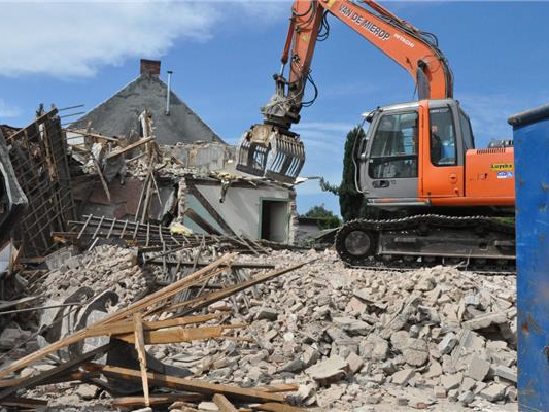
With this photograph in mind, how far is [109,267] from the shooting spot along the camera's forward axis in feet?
31.7

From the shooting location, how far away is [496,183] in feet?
27.4

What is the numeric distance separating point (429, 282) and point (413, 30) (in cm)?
535

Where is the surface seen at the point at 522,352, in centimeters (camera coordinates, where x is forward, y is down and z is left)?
(321, 85, -143)

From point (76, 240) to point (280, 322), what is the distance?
6.66m

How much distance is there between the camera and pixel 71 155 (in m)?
16.3

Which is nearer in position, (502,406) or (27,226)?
(502,406)

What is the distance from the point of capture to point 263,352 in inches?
226

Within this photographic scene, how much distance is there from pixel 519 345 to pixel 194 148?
66.8 ft

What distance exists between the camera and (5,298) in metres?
8.02

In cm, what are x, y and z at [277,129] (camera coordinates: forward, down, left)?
(1213, -168, -7)

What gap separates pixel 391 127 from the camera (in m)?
9.04

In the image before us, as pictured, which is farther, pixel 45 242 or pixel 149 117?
pixel 149 117

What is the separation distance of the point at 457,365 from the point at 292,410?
212 centimetres

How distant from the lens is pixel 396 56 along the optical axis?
10359 mm

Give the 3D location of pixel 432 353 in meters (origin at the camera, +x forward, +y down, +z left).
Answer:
(5.83, 1.55, -1.65)

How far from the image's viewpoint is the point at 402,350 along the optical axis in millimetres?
5821

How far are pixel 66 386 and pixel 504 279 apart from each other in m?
6.08

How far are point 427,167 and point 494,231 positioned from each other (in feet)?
4.73

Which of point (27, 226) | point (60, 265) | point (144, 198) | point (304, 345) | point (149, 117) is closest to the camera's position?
point (304, 345)

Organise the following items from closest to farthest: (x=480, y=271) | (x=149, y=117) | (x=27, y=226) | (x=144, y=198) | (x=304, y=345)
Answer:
1. (x=304, y=345)
2. (x=480, y=271)
3. (x=27, y=226)
4. (x=144, y=198)
5. (x=149, y=117)

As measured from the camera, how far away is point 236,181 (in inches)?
717

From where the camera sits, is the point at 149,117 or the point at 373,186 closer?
the point at 373,186
